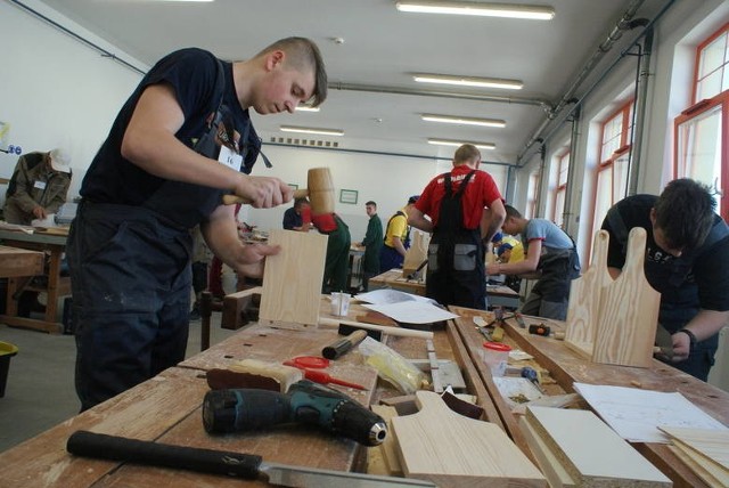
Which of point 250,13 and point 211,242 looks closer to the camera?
point 211,242

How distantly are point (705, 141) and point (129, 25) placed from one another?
7.02m

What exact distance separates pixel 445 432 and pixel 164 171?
770 millimetres

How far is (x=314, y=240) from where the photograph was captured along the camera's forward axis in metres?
1.50

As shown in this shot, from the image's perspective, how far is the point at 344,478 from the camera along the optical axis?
58cm

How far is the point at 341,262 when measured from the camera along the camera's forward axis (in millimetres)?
7125

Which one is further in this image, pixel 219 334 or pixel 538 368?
pixel 219 334

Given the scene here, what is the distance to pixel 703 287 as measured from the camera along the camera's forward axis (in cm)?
190

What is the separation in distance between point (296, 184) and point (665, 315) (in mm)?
11349

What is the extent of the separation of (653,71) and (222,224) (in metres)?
5.00

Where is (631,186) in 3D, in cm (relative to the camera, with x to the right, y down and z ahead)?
(264, -57, 505)

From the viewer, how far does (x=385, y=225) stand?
498 inches

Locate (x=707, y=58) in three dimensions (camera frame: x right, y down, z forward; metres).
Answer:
(3.00, -1.62, 4.46)

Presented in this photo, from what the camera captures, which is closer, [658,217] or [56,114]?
[658,217]

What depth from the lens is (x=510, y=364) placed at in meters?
1.50

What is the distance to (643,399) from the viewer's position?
109 centimetres

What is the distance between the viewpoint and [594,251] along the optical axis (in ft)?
5.59

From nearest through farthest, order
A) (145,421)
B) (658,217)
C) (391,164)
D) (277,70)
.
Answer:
(145,421) < (277,70) < (658,217) < (391,164)

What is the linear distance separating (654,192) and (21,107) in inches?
283

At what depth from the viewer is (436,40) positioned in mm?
6172

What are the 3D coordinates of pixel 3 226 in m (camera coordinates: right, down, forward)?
(-2.90, -0.14, 4.10)

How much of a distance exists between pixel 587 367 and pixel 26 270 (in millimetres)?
2410

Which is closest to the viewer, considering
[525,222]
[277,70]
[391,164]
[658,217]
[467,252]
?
[277,70]
